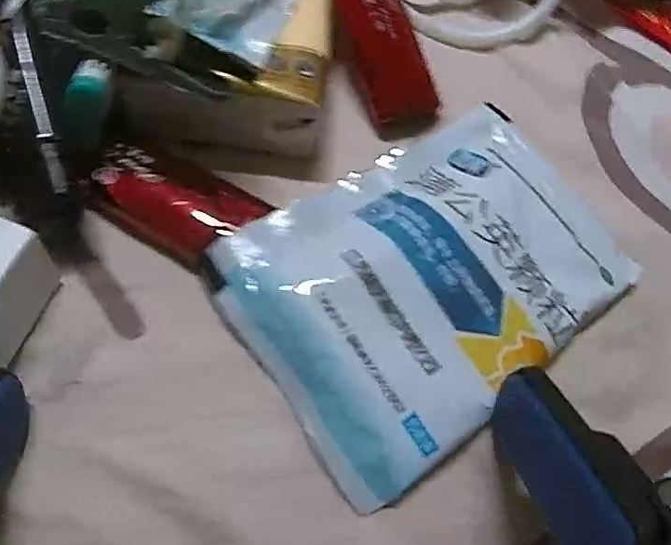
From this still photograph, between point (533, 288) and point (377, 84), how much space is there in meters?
0.071

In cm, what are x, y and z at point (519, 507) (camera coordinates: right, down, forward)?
(4.2, 5.3, 11.7)

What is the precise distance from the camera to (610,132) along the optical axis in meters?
0.175

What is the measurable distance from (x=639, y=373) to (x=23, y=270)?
0.151m

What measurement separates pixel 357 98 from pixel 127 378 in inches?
4.04

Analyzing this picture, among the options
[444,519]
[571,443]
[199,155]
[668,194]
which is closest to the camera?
[571,443]

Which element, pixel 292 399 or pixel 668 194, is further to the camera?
pixel 668 194

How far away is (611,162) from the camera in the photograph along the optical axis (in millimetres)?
168

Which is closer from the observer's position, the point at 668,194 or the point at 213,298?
the point at 213,298

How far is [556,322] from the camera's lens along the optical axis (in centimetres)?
13.0

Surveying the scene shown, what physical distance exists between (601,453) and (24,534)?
106mm

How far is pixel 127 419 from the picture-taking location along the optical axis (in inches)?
4.34

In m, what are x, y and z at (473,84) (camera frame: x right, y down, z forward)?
(0.045, -0.059, 0.174)

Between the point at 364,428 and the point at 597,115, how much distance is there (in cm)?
13.5

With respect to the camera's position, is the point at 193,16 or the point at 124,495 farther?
the point at 193,16

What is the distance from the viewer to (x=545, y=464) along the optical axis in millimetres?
95

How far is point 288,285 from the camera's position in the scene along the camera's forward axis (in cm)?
11.9

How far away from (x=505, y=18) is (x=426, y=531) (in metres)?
0.177

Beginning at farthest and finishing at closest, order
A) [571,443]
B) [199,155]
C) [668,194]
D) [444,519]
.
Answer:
[668,194] > [199,155] > [444,519] > [571,443]

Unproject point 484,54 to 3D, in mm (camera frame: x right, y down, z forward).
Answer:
(53, -73, 182)

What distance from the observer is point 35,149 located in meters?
0.114

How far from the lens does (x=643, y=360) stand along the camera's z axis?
0.138 m

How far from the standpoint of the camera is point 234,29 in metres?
0.132
